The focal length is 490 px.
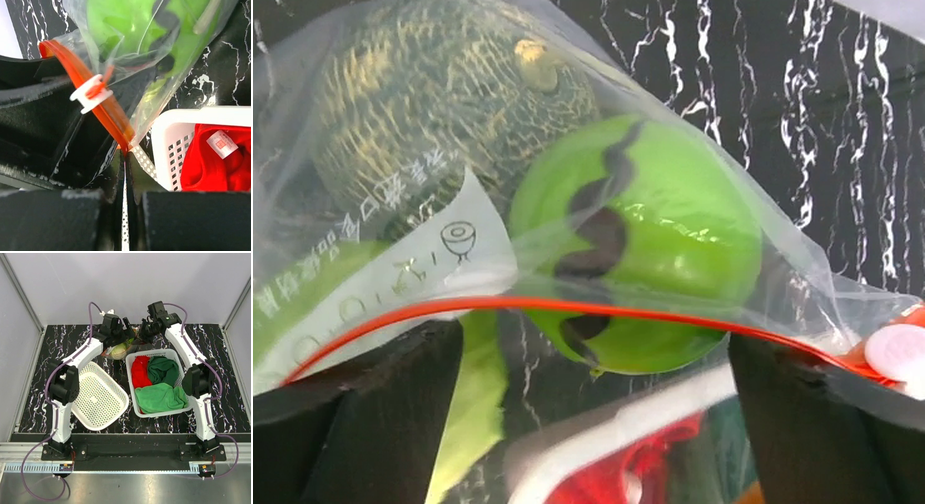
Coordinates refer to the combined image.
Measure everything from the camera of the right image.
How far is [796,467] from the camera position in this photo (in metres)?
0.098

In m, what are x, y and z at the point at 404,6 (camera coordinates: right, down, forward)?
(-0.098, -0.131, 0.266)

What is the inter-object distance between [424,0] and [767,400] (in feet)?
0.879

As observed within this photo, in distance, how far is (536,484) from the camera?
19.1 centimetres

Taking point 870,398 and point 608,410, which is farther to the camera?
point 608,410

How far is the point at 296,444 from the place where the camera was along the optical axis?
7.2cm

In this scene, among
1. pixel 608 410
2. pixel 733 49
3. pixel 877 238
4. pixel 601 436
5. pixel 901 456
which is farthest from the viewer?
pixel 877 238

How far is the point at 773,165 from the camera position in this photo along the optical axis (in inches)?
16.66

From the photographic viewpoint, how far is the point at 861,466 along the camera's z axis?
0.242 ft

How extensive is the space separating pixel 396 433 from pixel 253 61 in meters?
0.213

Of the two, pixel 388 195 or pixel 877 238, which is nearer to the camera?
pixel 388 195

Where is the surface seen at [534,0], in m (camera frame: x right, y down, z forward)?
(-0.034, -0.156, 0.305)

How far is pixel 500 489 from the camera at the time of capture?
11.55 inches

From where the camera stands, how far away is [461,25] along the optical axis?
0.278m

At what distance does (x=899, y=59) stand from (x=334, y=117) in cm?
57.2

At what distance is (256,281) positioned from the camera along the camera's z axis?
0.229 m

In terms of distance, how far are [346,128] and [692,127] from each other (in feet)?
0.737
